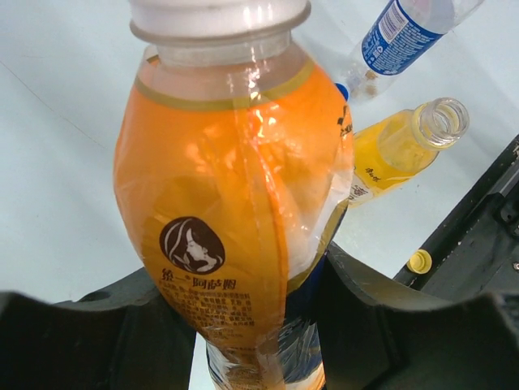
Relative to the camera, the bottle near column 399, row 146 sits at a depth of 21.7 centimeters.
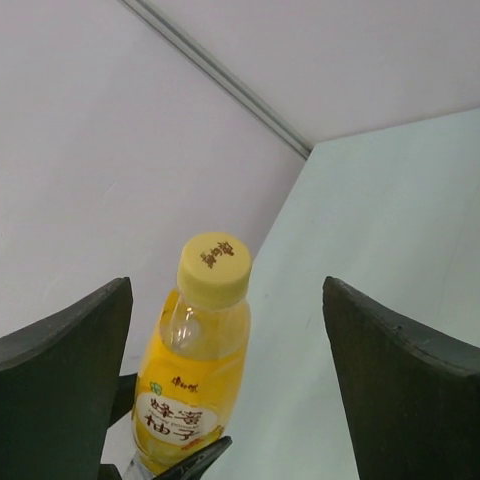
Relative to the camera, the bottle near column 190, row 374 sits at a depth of 19.2 centimeters.
